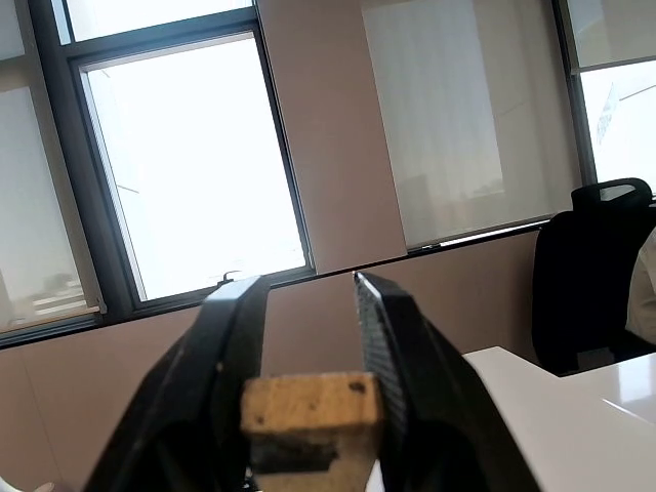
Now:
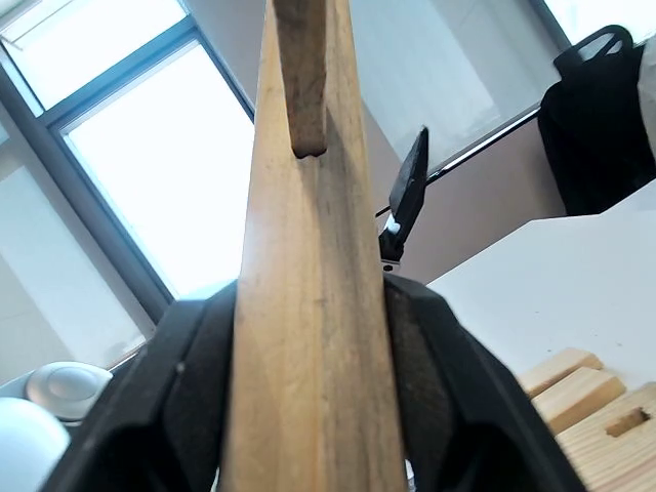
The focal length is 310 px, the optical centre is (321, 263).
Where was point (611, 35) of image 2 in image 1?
[632, 188]
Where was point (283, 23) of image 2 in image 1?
moved
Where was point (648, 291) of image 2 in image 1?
out of view
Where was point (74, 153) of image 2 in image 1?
[86, 95]
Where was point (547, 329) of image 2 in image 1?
out of view
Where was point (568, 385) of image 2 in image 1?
out of view
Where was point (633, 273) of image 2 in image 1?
[571, 479]
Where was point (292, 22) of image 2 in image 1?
moved
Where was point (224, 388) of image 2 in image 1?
on the gripper
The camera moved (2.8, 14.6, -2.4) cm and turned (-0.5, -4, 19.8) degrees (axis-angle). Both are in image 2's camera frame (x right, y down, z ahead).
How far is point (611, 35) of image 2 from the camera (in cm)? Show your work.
In image 1: (632, 188)
Lens distortion: too large to triangulate
Depth ≈ 115.6 cm
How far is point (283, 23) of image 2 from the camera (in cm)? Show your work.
In image 1: it moved, so can't triangulate
Depth ≈ 6.5 cm
